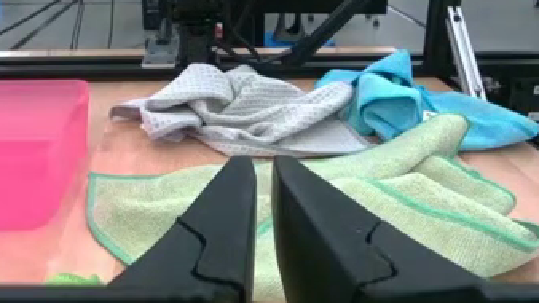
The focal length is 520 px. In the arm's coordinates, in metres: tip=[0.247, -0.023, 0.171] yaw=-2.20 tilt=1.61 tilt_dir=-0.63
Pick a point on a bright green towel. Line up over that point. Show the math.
Bright green towel: pixel (405, 177)
Going straight down, the gripper lands: below the image
Offset right in the image ~ 0.132 m
Offset up in the image ~ 0.251 m
Image right, in the arm's axes = (cos(yaw), sin(yaw)) = (cos(-2.20), sin(-2.20)) = (-0.589, -0.808)
Image up, in the arm's axes = (-sin(yaw), cos(yaw)) = (0.808, -0.589)
Move = offset right * image right + offset up * image up = 0.132 * (-0.589, -0.808) + 0.251 * (0.808, -0.589) = (0.125, -0.254) m
Target = tip + move = (0.247, -0.023) + (0.125, -0.254) = (0.372, -0.277) m
Distance to move = sqrt(0.125**2 + (-0.254)**2) = 0.283 m
Already lined up (within 0.02 m)? 0.283 >= 0.02, so no
